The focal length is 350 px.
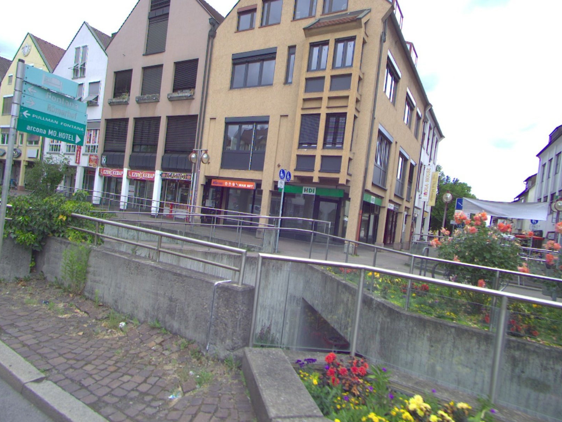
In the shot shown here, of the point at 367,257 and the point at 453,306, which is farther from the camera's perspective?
the point at 367,257

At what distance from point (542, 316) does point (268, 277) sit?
6.73 metres

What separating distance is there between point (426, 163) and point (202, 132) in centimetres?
1870

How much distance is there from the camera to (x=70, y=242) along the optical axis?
437 centimetres

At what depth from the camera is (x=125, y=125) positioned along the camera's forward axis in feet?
81.2

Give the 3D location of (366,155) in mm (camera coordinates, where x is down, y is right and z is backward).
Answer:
(-2393, 3890, -15772)

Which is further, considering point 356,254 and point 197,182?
point 197,182

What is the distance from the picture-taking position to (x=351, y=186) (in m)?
15.7

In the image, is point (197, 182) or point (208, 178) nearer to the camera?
point (197, 182)

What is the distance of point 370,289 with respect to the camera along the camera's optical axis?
710cm

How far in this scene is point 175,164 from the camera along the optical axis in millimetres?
21653

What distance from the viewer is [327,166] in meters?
15.8

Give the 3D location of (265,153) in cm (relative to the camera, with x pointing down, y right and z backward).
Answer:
(-291, -82, -1841)

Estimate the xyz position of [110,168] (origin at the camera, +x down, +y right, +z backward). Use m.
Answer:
(-3.10, -12.96, -26.40)

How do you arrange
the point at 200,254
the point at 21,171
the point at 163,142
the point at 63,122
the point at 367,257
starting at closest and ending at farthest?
the point at 63,122 → the point at 200,254 → the point at 367,257 → the point at 163,142 → the point at 21,171

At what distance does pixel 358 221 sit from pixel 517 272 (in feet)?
35.7

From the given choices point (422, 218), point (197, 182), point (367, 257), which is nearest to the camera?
point (367, 257)

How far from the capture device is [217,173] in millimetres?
19830

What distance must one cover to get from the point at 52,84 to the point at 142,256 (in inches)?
389

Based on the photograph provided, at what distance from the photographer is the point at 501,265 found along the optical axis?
570 cm

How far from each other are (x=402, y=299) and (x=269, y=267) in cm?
473

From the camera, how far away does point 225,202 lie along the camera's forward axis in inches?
895

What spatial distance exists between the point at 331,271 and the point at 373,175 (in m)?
9.65
